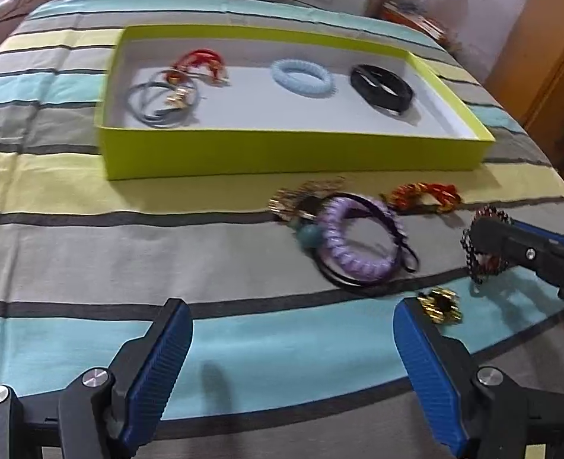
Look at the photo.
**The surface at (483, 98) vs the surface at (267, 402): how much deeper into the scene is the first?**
25.0 centimetres

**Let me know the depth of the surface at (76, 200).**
16.9 centimetres

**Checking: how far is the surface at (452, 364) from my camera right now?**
7.9 centimetres

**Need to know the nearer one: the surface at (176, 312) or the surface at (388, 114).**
the surface at (176, 312)

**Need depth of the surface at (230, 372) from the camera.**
13.6 centimetres

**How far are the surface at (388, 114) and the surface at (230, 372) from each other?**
24.2 centimetres

